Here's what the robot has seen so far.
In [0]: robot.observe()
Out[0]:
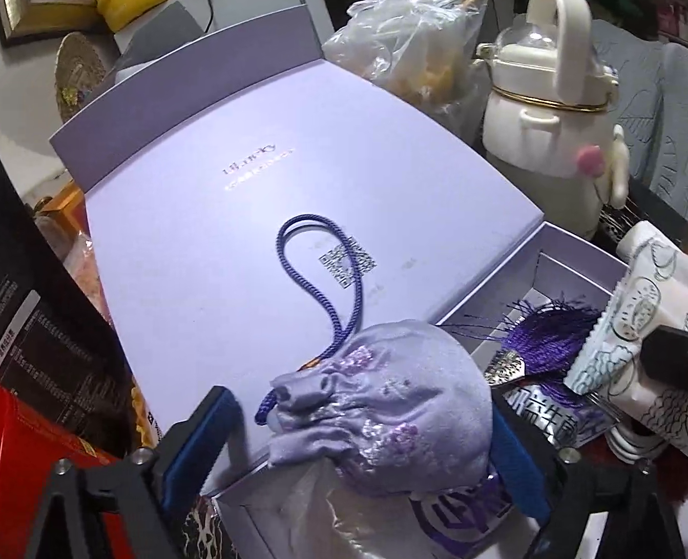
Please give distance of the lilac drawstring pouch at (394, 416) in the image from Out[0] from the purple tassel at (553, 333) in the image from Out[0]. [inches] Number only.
3.1
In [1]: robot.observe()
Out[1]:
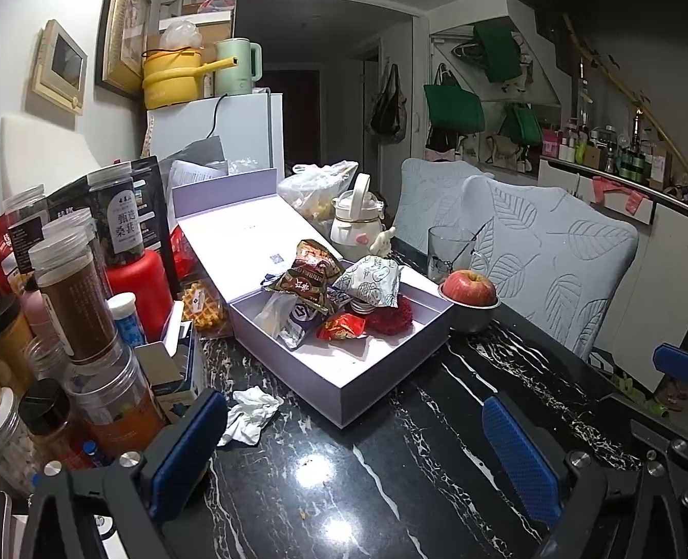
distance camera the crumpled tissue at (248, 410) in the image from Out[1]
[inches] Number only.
11.6
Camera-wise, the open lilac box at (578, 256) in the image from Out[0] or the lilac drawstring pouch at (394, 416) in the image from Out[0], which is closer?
lilac drawstring pouch
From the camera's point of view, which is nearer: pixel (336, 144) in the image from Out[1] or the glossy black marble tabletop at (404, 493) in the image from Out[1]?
glossy black marble tabletop at (404, 493) in the image from Out[1]
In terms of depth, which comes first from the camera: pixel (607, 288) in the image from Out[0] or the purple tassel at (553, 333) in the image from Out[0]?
purple tassel at (553, 333) in the image from Out[0]
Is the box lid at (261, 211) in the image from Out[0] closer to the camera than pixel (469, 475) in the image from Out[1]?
Yes.
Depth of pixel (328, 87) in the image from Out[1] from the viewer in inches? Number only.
135.0
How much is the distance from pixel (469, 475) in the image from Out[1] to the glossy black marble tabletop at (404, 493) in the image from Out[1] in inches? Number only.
2.6
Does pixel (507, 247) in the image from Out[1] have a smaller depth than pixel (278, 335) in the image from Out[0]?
No.
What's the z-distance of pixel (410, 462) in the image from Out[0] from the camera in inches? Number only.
2.8
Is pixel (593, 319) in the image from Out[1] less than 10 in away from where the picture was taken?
No.
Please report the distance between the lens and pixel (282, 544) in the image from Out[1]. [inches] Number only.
7.1
